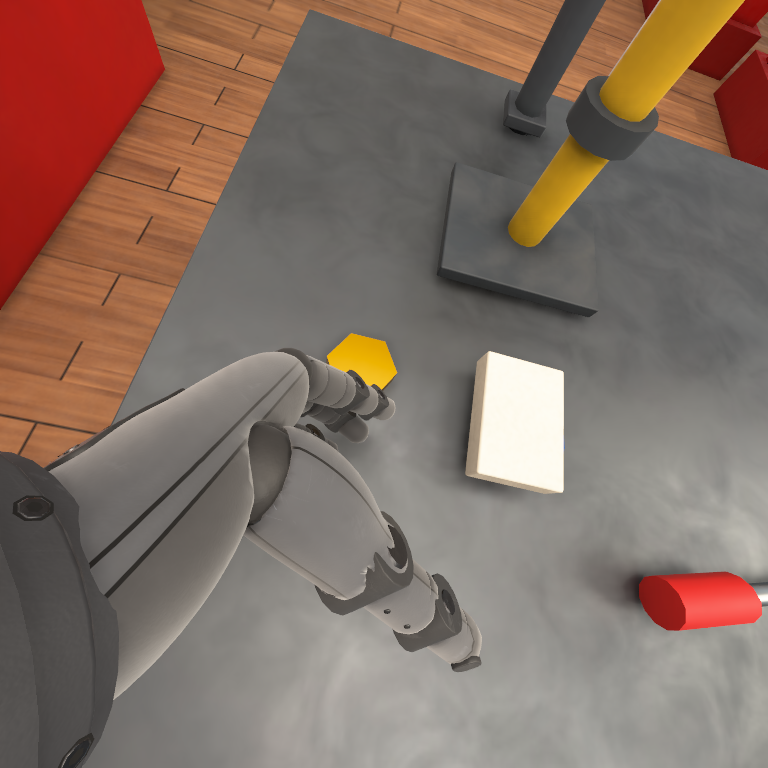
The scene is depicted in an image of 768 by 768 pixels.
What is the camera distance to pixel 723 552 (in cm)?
29.2

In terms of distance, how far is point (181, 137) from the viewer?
1.397 m

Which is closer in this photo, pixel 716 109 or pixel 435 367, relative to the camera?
pixel 435 367

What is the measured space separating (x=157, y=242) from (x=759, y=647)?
5.299 feet

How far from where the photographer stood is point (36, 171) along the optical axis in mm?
1060

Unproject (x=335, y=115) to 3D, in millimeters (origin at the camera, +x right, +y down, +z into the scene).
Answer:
(-53, -296, 380)

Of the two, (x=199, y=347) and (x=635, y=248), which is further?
(x=635, y=248)

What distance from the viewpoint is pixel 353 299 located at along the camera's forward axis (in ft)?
1.005

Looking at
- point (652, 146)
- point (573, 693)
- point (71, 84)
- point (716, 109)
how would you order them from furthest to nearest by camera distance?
point (716, 109)
point (71, 84)
point (652, 146)
point (573, 693)

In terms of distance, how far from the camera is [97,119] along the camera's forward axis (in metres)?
1.228

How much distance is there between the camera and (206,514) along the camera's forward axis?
6.2cm

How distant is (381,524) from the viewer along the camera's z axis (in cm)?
10.0

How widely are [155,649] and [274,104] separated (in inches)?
18.48

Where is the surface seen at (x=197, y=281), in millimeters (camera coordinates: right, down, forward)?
(-154, -84, 284)

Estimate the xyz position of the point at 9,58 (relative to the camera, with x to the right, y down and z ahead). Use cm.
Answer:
(-100.0, -87.0, 92.2)

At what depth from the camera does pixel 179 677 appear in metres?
0.200

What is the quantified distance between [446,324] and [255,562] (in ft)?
0.786

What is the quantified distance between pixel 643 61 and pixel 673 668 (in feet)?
1.333

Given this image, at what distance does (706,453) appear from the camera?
0.322 meters

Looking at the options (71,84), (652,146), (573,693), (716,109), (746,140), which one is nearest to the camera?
(573,693)

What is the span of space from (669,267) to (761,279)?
0.136 meters

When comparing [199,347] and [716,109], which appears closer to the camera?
[199,347]

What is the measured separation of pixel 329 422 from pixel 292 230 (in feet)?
0.679
